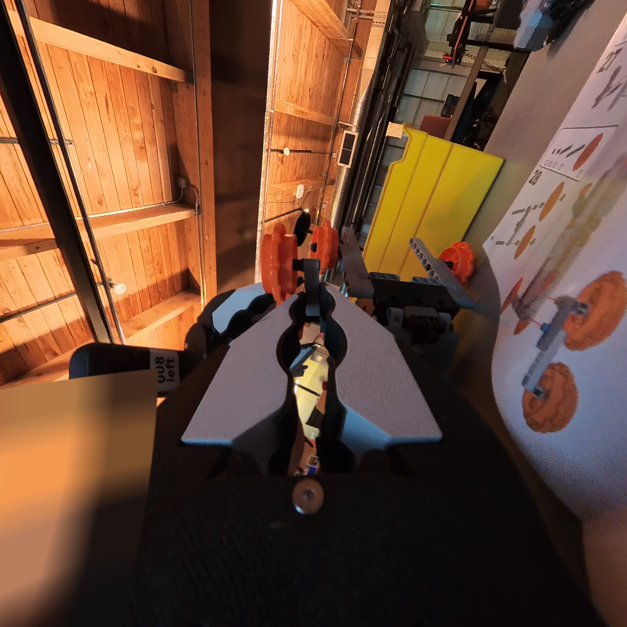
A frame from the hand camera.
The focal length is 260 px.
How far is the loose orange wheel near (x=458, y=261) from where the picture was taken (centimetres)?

Somewhere near 20.6 centimetres.

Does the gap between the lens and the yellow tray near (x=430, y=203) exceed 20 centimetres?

Yes

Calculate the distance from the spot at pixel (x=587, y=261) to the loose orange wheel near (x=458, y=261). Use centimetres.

About 15.3 centimetres, straight-line.

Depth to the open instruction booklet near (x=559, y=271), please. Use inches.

About 3.0 inches from the camera.

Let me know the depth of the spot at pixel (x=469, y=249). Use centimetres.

Looks like 20.9 centimetres.

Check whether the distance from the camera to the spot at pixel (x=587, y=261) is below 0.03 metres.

No

